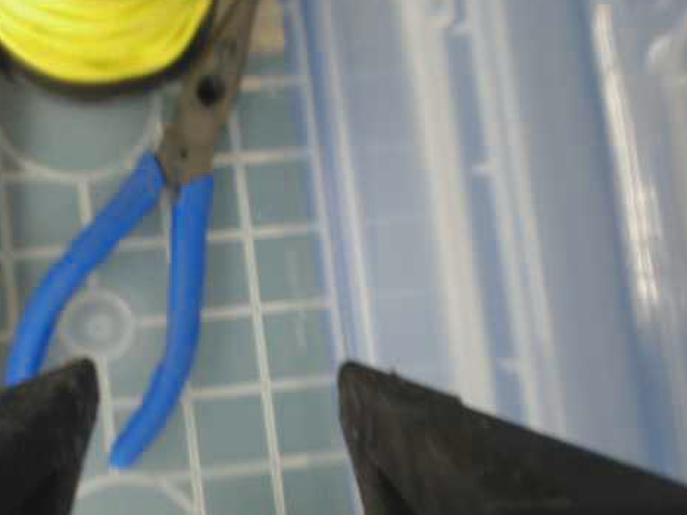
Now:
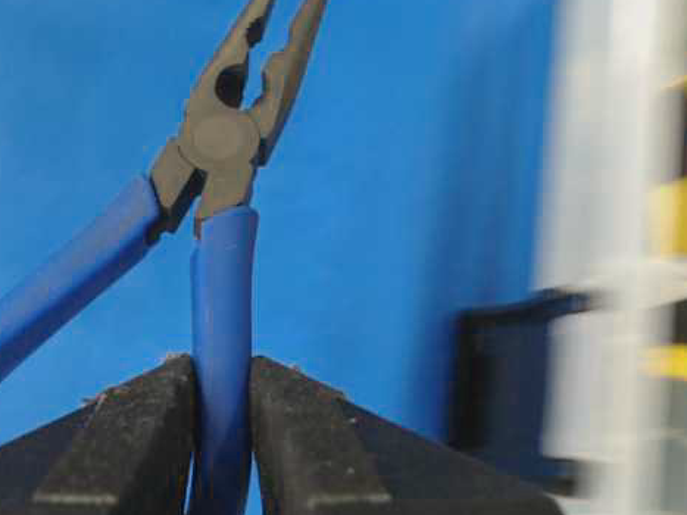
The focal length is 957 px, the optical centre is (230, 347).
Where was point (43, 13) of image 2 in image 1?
out of view
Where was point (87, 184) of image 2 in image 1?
out of view
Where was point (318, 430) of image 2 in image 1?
on the gripper
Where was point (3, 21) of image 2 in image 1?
out of view
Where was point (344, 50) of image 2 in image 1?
out of view
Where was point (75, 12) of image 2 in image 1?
out of view
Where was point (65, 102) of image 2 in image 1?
out of view
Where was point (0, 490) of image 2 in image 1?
on the gripper
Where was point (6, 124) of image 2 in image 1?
out of view
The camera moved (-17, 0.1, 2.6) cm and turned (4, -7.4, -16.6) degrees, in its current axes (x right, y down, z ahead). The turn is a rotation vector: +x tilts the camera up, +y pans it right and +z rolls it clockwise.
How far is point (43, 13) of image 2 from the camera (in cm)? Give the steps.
In image 1: out of view, so can't triangulate
Depth ≈ 29.9 cm
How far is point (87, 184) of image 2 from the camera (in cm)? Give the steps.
In image 1: out of view, so can't triangulate
Depth ≈ 29.0 cm
